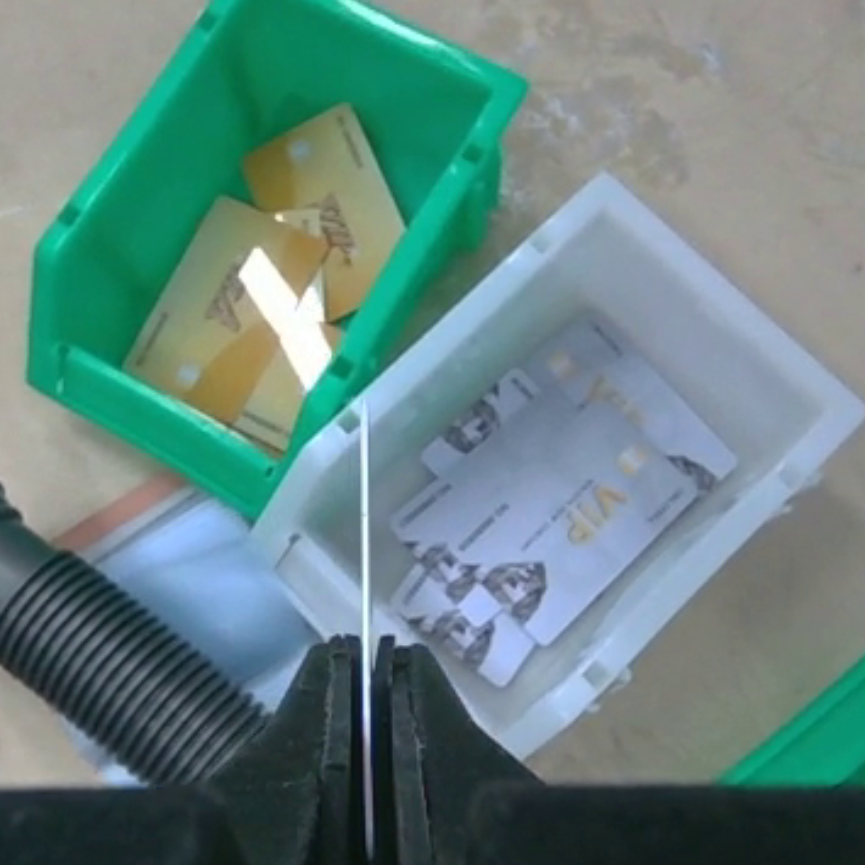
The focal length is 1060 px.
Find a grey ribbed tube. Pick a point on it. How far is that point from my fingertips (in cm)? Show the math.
Where the fingertips would meet: pixel (372, 687), depth ≈ 14.6 cm
Grey ribbed tube: pixel (64, 632), depth ≈ 35.4 cm
Ahead = object depth - fingertip depth = 35.4 - 14.6 = 20.8 cm
Right of the fingertips ≈ -10.6 cm
Down from the fingertips ≈ 3.3 cm
Total distance = √(ahead² + right² + down²) = √(20.8² + (-10.6)² + 3.3²) = 23.6 cm
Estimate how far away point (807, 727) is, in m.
0.36
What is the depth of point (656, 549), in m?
0.41
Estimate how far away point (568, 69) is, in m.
0.46
